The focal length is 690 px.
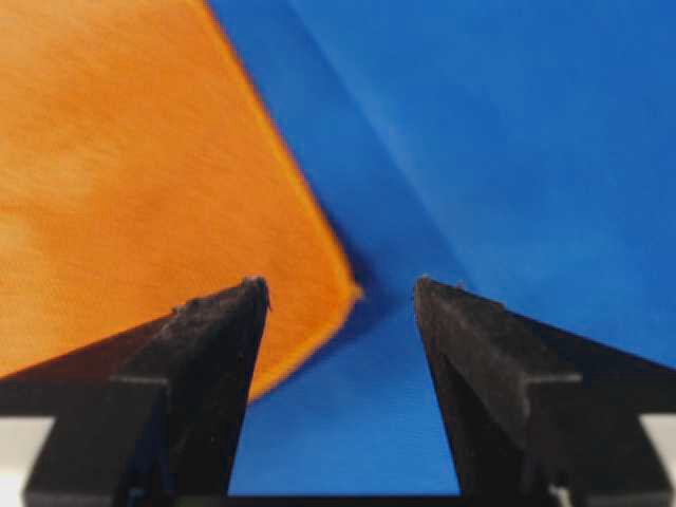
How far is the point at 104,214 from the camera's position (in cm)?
27.8

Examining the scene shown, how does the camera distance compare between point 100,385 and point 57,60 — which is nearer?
point 100,385

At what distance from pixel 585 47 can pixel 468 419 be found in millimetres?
220

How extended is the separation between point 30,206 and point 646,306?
9.61 inches

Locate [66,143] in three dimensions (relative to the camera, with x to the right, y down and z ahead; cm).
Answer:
(-11.3, -5.1, 28.9)

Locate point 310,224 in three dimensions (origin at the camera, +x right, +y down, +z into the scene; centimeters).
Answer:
(-0.9, -1.5, 27.1)

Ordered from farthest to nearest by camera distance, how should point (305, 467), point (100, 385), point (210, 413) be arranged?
point (305, 467)
point (210, 413)
point (100, 385)

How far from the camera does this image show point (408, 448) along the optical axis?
247 millimetres

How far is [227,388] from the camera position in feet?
0.43

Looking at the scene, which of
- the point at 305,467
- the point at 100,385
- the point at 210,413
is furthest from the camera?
the point at 305,467

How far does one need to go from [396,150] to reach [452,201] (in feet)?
0.10

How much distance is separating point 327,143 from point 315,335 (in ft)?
0.26

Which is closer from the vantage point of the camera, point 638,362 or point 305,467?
point 638,362

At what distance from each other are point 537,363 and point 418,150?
192 mm

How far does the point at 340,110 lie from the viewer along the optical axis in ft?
0.93

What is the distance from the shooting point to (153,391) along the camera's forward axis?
87 millimetres

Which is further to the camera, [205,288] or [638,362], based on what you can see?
[205,288]

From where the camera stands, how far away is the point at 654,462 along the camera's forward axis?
76 mm

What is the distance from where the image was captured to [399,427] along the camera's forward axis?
24.9 centimetres

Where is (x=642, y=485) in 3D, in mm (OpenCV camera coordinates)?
(34, 25, 77)

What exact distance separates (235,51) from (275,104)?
32mm

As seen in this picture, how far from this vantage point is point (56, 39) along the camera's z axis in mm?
304

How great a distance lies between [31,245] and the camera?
0.28m
